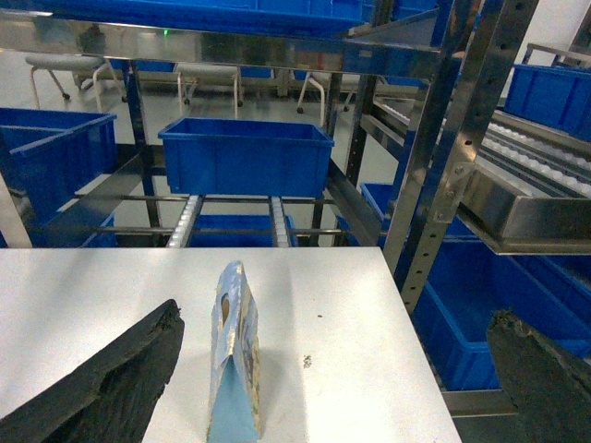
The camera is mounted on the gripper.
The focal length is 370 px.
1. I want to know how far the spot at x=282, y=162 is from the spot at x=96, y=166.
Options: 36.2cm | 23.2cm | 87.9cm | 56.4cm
56.4cm
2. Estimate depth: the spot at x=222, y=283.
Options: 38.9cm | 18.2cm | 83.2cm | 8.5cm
38.9cm
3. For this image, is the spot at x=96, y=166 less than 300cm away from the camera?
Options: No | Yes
Yes
